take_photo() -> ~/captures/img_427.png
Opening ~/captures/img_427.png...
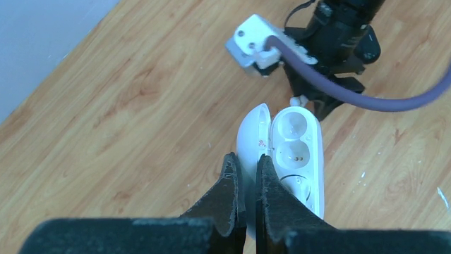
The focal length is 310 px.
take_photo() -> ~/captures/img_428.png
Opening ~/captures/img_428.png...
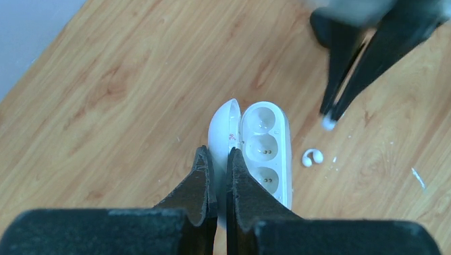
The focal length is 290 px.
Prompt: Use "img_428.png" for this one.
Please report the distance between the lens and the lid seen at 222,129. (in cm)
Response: 13.9 cm.

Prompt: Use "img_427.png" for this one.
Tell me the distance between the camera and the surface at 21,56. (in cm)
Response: 47.6 cm.

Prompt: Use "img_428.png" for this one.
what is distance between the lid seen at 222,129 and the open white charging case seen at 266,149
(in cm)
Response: 2.6 cm.

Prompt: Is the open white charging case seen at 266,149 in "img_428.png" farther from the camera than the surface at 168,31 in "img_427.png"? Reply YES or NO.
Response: NO.

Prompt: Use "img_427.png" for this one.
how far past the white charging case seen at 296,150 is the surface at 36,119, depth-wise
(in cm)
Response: 37.3 cm.

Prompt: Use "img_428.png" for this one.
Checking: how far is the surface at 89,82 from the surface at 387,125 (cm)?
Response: 45.3 cm.

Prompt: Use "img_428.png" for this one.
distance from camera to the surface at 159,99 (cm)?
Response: 44.7 cm.

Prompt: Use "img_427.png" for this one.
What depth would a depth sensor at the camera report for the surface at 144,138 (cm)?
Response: 47.2 cm.

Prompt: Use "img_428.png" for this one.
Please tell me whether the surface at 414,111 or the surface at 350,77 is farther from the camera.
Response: The surface at 414,111.

